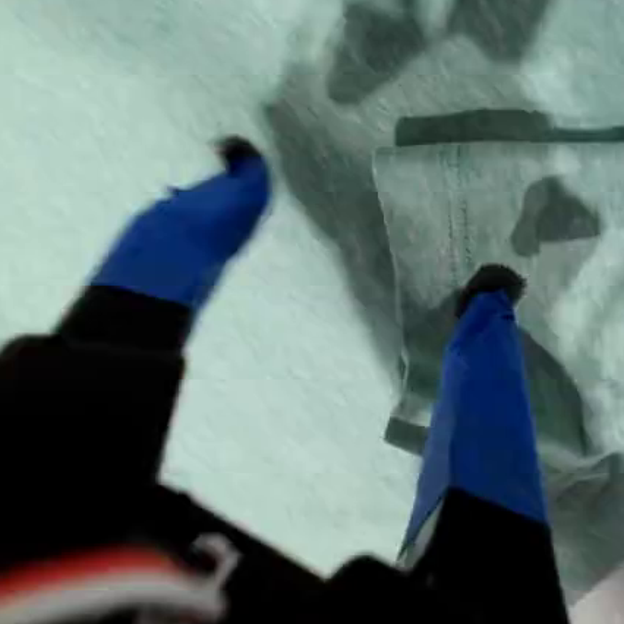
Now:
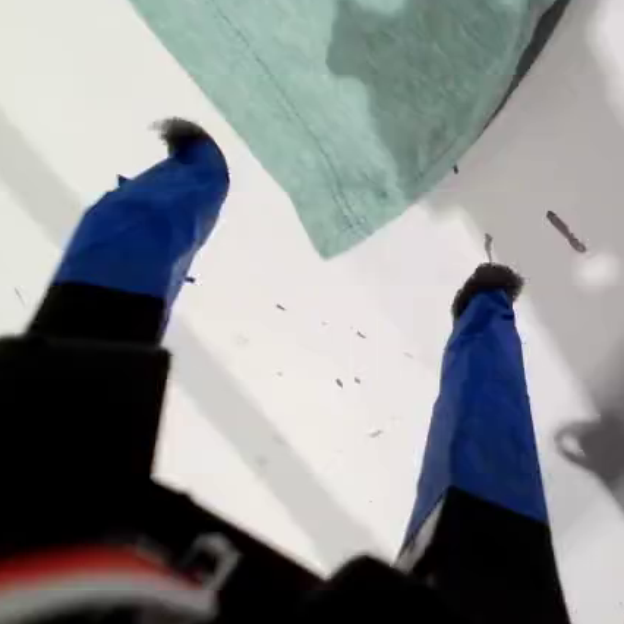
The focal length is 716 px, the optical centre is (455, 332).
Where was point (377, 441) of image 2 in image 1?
out of view
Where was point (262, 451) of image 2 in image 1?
out of view
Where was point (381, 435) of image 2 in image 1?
out of view
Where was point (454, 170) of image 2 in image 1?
hidden
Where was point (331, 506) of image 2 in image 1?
out of view
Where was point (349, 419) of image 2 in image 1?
out of view
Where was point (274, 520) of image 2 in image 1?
out of view
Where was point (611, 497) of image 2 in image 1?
out of view
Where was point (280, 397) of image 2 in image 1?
out of view
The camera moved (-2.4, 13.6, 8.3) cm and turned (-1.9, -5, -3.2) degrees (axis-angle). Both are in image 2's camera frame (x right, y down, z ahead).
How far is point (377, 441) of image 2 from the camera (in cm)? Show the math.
Match in image 1: out of view, so can't triangulate
Depth ~ 27.9 cm
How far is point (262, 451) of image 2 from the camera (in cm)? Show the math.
Match in image 1: out of view, so can't triangulate
Depth ~ 31.0 cm
